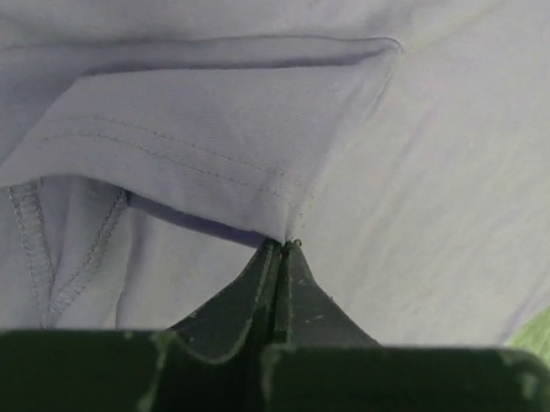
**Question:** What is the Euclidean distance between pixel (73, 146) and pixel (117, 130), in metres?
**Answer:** 0.014 m

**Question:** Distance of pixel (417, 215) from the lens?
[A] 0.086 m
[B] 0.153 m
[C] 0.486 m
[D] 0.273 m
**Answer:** [D]

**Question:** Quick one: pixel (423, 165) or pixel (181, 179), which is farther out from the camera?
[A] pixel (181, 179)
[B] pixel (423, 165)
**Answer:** [B]

